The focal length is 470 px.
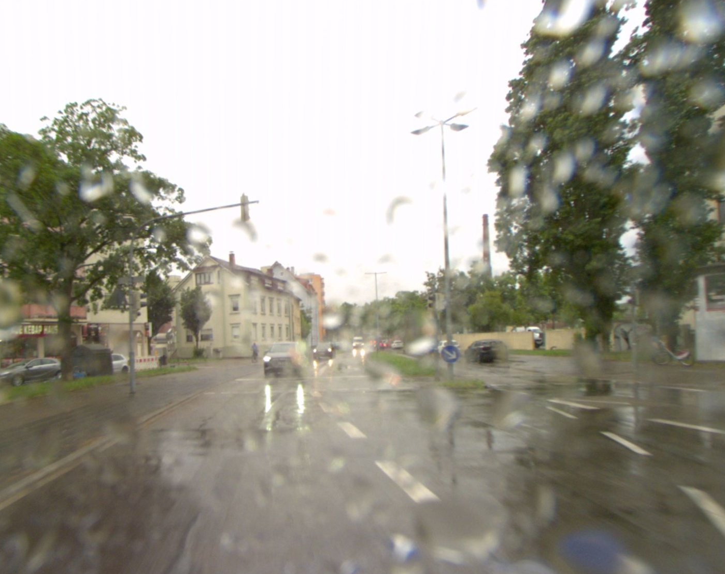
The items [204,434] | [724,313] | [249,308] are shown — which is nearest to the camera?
[204,434]

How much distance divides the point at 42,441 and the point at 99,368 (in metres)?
14.1

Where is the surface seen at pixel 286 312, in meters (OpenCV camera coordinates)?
(-11.34, 3.68, 66.68)

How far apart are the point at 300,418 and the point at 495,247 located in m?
24.2

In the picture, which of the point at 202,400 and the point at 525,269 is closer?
the point at 202,400

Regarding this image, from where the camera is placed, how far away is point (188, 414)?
10148mm

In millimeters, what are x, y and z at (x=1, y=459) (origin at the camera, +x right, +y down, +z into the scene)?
(-5162, 2437, 5594)

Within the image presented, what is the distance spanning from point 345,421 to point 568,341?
41.2 m

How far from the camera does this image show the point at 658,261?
2981 cm

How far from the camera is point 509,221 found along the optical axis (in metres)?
32.7

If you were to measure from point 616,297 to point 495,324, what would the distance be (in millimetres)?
24907

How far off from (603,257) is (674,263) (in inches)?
120

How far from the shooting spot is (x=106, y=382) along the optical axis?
53.5 feet

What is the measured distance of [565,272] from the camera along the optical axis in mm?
30845

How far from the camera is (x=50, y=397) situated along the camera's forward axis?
12197mm

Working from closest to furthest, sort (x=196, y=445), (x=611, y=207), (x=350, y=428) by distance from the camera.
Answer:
(x=196, y=445), (x=350, y=428), (x=611, y=207)

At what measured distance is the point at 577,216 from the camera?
29.0 metres

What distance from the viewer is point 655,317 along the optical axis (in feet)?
99.6

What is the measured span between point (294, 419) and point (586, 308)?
25260 mm

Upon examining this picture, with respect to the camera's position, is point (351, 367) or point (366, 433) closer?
point (366, 433)

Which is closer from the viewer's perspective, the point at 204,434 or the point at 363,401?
the point at 204,434

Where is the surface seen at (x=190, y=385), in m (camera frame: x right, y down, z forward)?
(-6.63, 3.75, 16.84)

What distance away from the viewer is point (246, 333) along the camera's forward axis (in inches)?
2188
